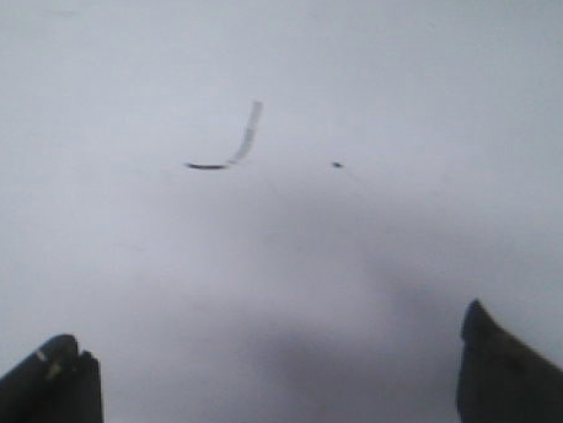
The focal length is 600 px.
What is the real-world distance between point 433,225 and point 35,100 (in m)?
0.160

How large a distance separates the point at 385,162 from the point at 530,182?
57 millimetres

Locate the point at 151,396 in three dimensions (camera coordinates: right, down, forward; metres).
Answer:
(-0.050, 0.072, 0.235)

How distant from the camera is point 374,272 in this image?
0.782 ft

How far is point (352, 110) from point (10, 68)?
13.0 centimetres

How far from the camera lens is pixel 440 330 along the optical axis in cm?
24.0

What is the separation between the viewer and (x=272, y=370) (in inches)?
9.33

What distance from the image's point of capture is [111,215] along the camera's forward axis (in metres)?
0.231

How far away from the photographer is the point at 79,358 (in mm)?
104

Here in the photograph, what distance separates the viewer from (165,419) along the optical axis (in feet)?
0.773

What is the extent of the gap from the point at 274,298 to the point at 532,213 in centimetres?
10.6

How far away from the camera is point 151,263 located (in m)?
0.233

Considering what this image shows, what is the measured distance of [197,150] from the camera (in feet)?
0.762

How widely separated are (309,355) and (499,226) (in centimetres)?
9.0

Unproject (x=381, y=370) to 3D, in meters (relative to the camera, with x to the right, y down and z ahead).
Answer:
(0.039, 0.062, 0.239)

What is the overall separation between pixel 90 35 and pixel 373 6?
0.355 feet

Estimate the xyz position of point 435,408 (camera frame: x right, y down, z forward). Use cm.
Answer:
(6.0, 7.7, 24.1)

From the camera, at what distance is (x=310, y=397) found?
0.238m
